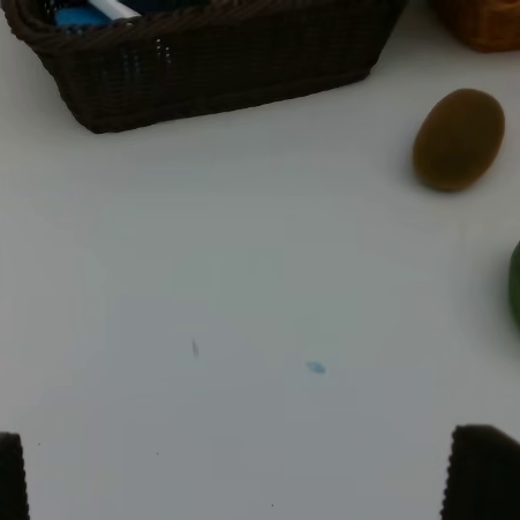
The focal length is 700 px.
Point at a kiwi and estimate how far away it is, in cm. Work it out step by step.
Pixel: (460, 138)
Opposite edges: (423, 121), (494, 160)
Size in pixels = sqrt((494 - 423)**2 + (160 - 121)**2) = 81 px
Actual size ~ 5.4 cm
Distance from the camera = focal length * actual size / size in pixels = 700 * 5.4 / 81 = 46.7 cm
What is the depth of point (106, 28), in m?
0.435
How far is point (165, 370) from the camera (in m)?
0.403
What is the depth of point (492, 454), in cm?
10.6
